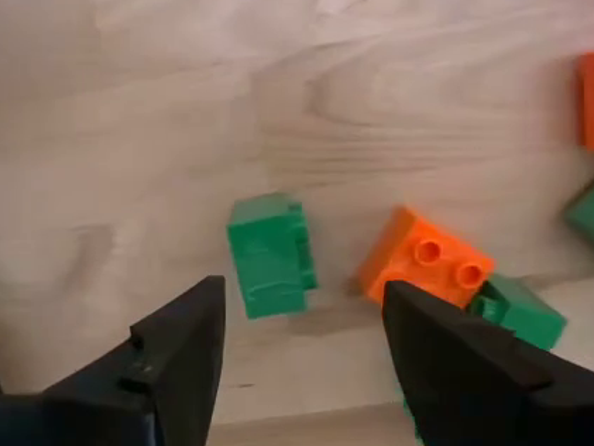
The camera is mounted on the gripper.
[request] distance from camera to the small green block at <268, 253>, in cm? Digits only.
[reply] 14.1
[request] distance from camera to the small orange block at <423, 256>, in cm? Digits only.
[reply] 16.1
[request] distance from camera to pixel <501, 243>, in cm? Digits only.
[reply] 17.7
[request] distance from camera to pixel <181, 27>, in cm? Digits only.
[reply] 14.9
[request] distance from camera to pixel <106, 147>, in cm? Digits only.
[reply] 15.9
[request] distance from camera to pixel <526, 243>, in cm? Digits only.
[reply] 17.8
